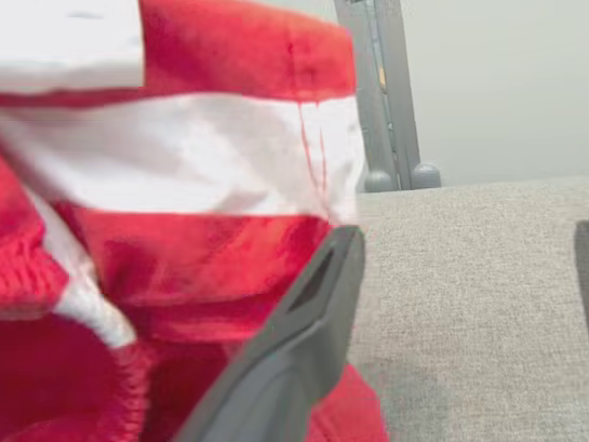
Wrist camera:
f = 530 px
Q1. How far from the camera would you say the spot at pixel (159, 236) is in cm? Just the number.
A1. 15.2

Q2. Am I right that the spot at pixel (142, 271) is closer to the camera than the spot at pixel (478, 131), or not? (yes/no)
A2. Yes

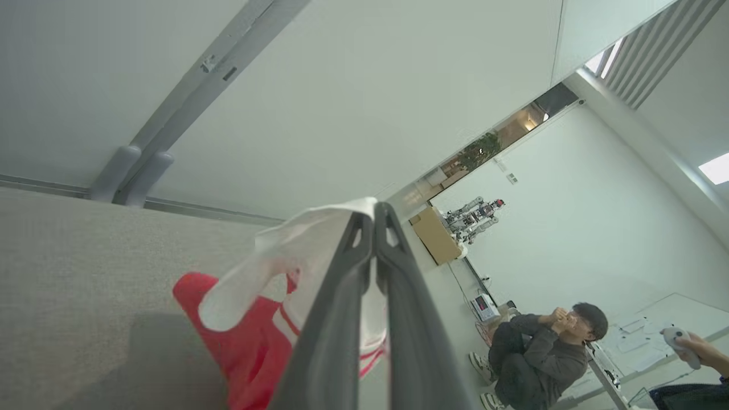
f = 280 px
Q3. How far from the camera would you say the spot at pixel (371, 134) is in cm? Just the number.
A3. 88.4

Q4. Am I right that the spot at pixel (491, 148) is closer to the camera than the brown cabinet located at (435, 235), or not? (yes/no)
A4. No

